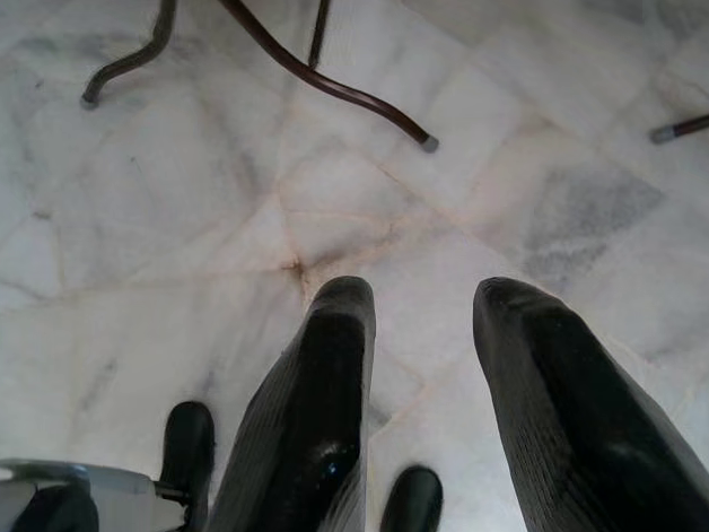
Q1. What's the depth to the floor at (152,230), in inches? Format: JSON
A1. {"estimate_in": 30.4}

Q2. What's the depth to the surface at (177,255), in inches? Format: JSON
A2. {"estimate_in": 29.6}

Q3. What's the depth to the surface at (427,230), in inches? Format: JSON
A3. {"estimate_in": 29.2}

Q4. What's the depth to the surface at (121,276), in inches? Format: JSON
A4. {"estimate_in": 29.5}

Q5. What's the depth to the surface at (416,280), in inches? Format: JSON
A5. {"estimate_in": 28.2}

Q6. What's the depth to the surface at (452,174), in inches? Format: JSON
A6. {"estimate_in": 30.4}

